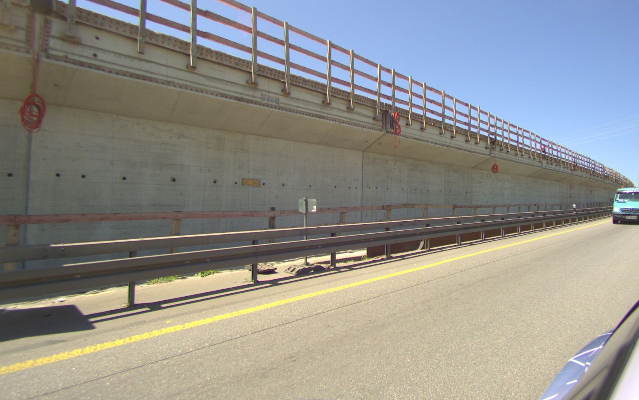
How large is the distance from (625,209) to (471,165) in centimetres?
1042

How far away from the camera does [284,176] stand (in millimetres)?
10741

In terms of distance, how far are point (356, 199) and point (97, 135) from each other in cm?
863

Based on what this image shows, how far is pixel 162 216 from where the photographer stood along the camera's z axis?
263 inches

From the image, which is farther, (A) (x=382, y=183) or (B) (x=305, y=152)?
(A) (x=382, y=183)

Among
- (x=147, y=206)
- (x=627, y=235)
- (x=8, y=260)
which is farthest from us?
(x=627, y=235)

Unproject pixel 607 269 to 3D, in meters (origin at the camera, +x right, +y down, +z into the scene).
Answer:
(6.11, 1.47, 6.90)

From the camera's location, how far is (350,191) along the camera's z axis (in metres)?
12.7

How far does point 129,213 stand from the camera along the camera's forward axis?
6324 mm

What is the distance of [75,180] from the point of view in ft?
23.4

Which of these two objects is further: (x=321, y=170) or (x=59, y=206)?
(x=321, y=170)

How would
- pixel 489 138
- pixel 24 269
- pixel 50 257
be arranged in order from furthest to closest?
pixel 489 138 > pixel 24 269 > pixel 50 257

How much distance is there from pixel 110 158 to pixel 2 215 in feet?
8.74

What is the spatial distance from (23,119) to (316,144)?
781cm

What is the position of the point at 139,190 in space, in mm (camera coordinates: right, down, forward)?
(-4229, -138, 7957)

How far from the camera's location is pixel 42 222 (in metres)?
5.51

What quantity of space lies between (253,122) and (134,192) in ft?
11.7

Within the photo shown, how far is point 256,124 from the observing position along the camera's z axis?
9608 millimetres

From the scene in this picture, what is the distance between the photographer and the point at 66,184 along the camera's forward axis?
702 cm

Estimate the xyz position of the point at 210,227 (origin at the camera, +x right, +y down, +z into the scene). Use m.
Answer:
(-2.87, 0.83, 9.07)

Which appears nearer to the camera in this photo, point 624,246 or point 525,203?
point 624,246

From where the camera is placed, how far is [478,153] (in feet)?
58.9

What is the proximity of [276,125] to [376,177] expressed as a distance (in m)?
5.51
